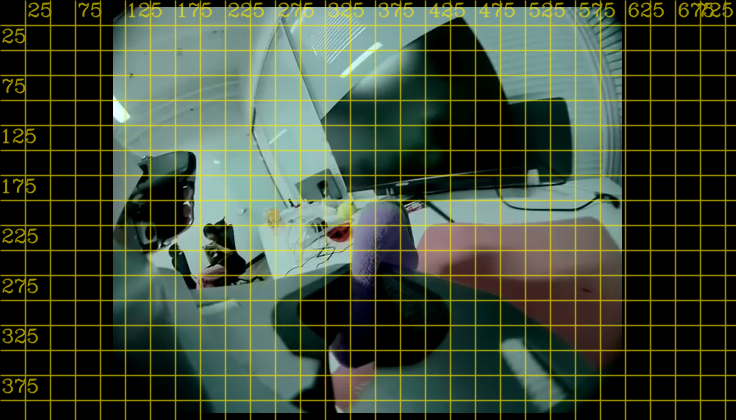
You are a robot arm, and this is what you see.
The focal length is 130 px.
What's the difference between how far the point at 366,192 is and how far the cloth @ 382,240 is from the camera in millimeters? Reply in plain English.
Close to 692 mm.
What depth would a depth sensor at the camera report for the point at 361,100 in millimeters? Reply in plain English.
Looks like 357 mm.
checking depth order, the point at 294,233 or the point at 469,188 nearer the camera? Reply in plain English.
the point at 469,188
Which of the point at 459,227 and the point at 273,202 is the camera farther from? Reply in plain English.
My answer is the point at 273,202.
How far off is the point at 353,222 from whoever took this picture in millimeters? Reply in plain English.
Its depth is about 557 mm.
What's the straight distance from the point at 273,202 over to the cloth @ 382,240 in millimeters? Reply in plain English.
approx 2961 mm
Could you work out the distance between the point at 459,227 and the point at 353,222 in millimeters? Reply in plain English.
Best guess: 384 mm.
